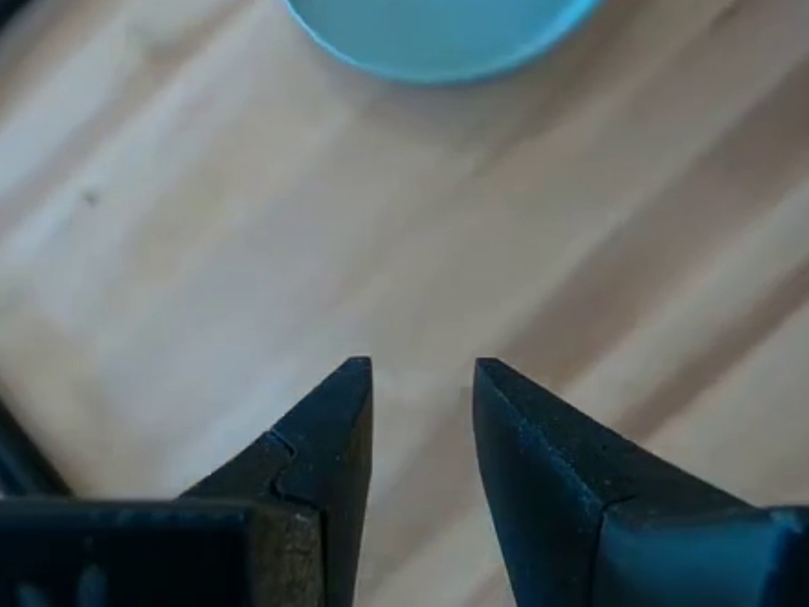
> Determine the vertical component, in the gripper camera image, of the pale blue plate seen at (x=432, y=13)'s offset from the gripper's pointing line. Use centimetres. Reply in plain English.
Jog 8.2 cm up.
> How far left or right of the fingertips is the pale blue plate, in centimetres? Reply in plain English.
I'd say 1.9 cm to the right.
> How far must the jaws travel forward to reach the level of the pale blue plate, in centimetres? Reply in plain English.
It's 24.9 cm.
